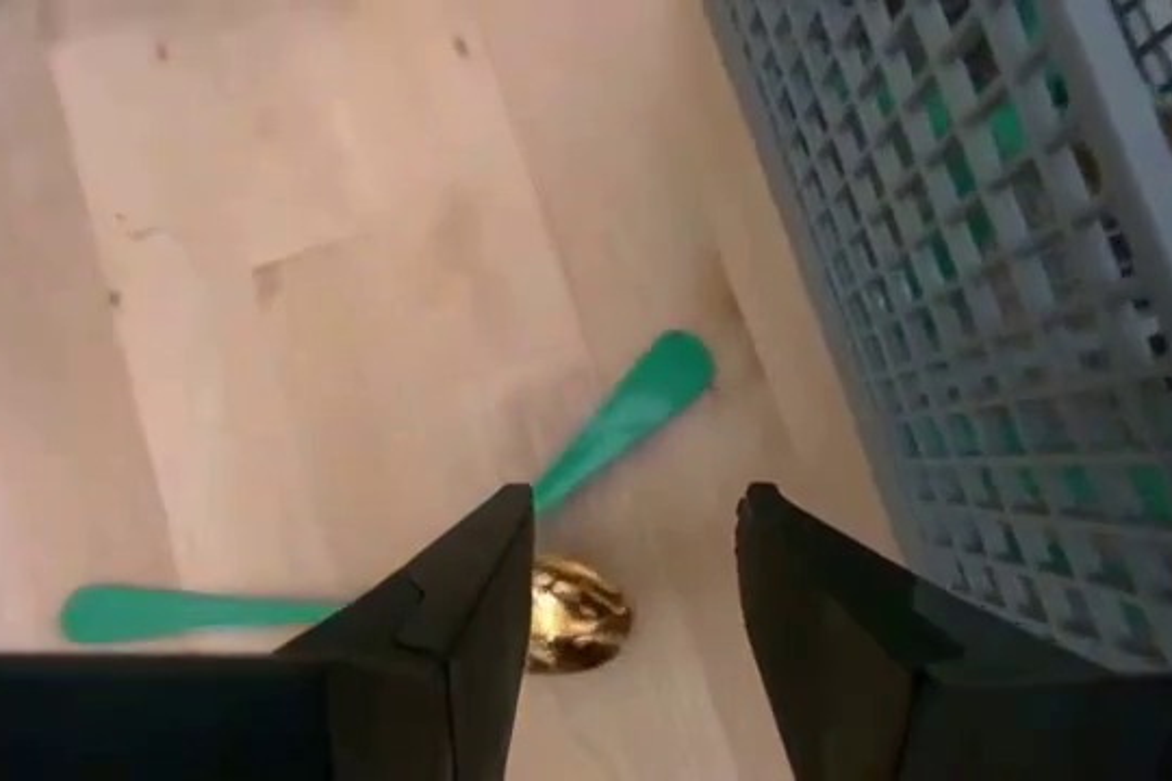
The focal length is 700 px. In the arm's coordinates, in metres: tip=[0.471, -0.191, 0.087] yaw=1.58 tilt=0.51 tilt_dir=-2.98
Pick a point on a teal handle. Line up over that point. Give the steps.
Teal handle: at (113, 615)
Spot straight below the gripper: (630, 507)
Offset right in the picture ≈ -0.152 m
Offset up in the picture ≈ -0.033 m
Picture right, in the arm's axes = (cos(yaw), sin(yaw)) = (cos(1.58), sin(1.58)) = (-0.009, 1.000)
Picture up, in the arm's axes = (-sin(yaw), cos(yaw)) = (-1.000, -0.009)
Move = offset right × picture right + offset up × picture up = -0.152 × (-0.009, 1.000) + (-0.033) × (-1.000, -0.009) = (0.034, -0.152) m
Target = tip + move = (0.471, -0.191) + (0.034, -0.152) = (0.505, -0.343) m
Distance to move = √(0.034² + (-0.152)²) = 0.156 m
Lined up before the move (within 0.02 m)? 0.156 ≥ 0.02, so no
